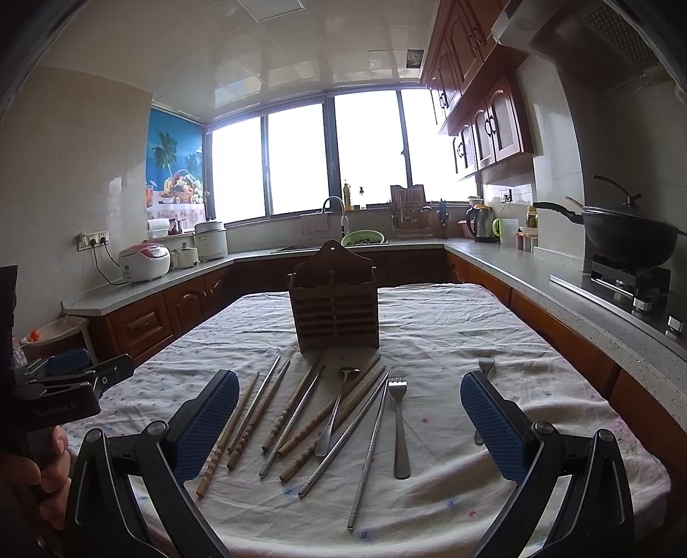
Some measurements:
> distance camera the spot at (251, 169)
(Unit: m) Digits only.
2.327
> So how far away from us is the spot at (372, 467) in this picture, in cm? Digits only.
21.3
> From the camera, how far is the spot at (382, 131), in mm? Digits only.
2091
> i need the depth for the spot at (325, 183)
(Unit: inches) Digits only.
90.4
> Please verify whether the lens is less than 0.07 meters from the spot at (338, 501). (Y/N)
N
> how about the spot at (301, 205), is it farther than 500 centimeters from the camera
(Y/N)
N
